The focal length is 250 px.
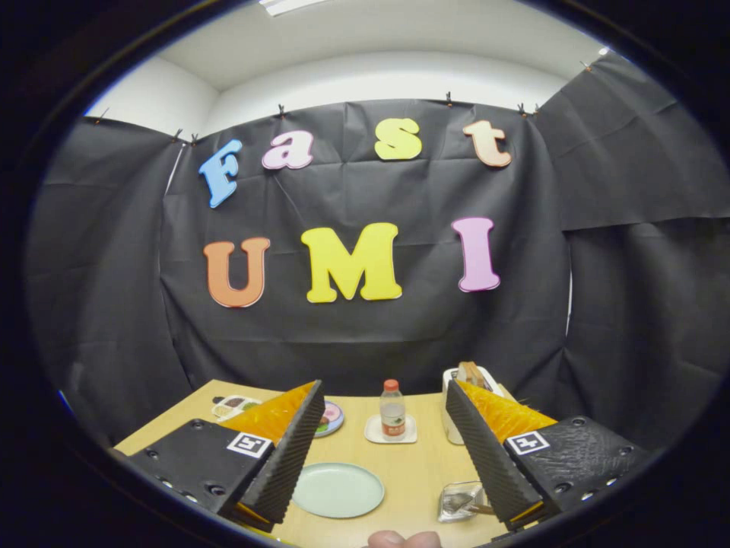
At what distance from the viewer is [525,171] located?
72.5 centimetres

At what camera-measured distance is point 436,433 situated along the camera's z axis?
1.632ft

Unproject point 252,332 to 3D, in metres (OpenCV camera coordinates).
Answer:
(-0.448, 0.258, 0.870)

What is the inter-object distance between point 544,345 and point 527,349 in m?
0.078

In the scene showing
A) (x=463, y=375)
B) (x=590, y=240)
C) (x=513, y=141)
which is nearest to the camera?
(x=463, y=375)

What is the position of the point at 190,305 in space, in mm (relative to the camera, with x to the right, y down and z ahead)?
(-813, 159, 906)

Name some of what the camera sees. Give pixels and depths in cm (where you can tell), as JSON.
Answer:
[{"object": "toaster", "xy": [448, 422]}, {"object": "table", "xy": [417, 471]}, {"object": "wire cutlery holder", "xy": [462, 502]}, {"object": "bare pale-green round plate", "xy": [338, 489]}, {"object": "white square coaster", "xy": [391, 436], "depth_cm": 45.7}]

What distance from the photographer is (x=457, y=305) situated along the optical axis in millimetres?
788

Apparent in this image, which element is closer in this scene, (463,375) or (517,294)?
(463,375)

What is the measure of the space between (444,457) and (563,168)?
1188 millimetres

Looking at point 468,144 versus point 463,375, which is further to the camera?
point 468,144

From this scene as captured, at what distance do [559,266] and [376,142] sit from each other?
2.924 ft

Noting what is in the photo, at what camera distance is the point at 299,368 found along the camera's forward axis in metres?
0.849

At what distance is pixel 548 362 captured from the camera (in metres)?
0.710

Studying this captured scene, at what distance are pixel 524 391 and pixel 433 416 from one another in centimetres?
47.6

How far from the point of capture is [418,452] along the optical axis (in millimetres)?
424

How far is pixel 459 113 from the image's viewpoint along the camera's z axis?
78.4 cm

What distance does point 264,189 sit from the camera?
87.8 cm
